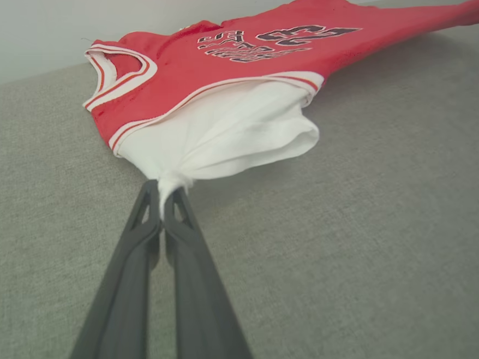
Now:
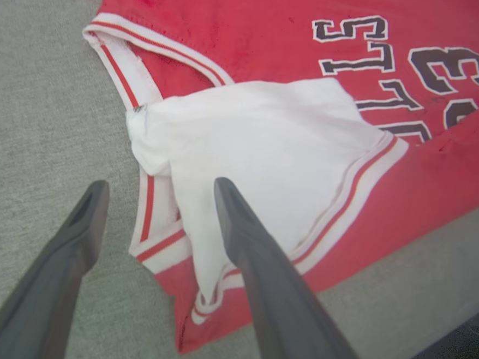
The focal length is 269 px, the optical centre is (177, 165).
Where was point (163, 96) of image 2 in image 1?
moved
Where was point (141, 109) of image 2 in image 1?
moved
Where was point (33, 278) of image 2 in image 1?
on the gripper
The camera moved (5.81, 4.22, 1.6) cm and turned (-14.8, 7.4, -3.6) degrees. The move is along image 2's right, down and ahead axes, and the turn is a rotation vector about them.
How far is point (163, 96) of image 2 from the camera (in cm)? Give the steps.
Match in image 1: it moved, so can't triangulate
Estimated depth ≈ 16.8 cm
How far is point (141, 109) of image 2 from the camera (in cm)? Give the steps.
Match in image 1: it moved, so can't triangulate
Estimated depth ≈ 15.2 cm
